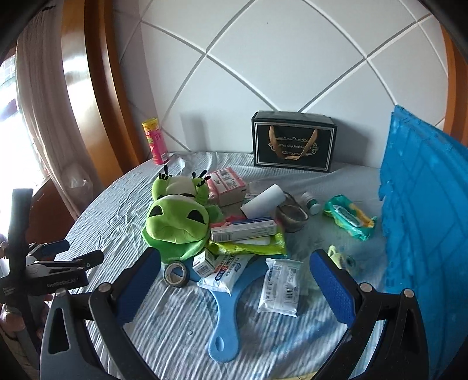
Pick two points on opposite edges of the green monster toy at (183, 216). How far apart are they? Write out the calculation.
Real size ≈ 13.0 cm
Endpoints: (149, 209), (210, 222)
Size in the image = √((210 − 149)² + (222 − 209)²) = 62 px
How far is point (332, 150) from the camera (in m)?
0.507
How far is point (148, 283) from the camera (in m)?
0.089
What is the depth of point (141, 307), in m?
0.283
